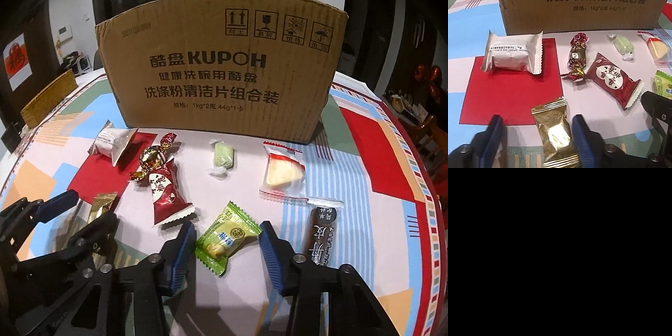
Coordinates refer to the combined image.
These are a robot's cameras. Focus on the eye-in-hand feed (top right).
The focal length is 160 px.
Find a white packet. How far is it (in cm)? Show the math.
Location: (513, 56)
Edges: (511, 70), (513, 36)
Span in the image = √((513 − 511)² + (70 − 36)²) = 34 px
Actual span ≈ 3.4 cm
Distance = focal length × actual span / span in the image = 160 × 3.4 / 34 = 16.0 cm
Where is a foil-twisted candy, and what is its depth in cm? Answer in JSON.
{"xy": [576, 57], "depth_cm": 14.4}
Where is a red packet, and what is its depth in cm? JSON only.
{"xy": [614, 80], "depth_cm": 12.5}
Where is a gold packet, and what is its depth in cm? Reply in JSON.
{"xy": [556, 135], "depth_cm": 11.0}
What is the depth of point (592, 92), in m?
0.139
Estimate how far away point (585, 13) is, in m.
0.172
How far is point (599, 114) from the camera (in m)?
0.125
